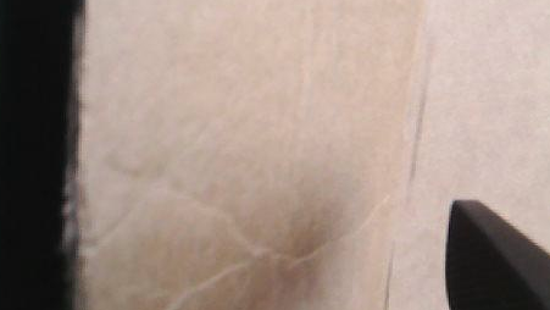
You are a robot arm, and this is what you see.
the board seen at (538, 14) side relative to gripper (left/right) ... right
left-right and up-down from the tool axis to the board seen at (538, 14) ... right 2.9 inches and up 1.2 inches
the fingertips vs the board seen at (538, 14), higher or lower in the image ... lower
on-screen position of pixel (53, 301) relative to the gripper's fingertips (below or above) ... below
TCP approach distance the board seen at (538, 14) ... 2.9 inches
